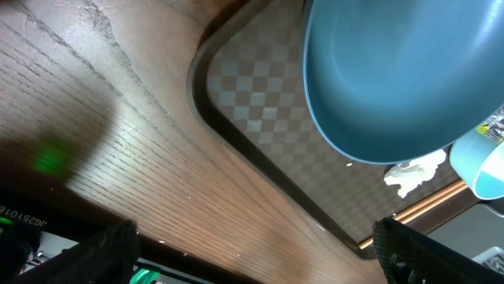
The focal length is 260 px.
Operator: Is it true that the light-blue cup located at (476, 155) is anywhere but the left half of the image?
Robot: yes
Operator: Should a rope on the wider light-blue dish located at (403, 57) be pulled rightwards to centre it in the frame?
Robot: no
